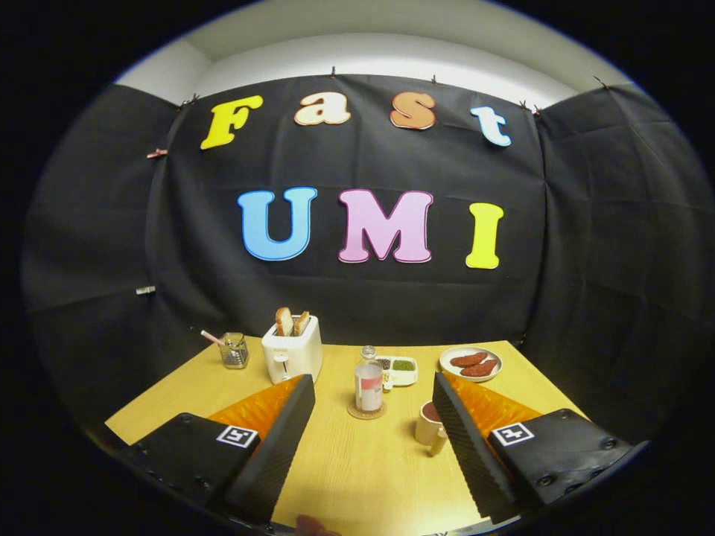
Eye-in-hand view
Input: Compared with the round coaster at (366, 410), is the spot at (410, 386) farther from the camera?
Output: yes
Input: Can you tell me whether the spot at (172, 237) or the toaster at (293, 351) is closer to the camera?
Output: toaster at (293, 351)
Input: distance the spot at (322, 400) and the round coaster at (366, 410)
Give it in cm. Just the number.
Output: 14.0
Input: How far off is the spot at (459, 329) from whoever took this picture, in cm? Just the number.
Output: 94.3
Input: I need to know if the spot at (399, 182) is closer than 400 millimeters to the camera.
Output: no
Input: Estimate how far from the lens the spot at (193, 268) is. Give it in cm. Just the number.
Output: 90.7
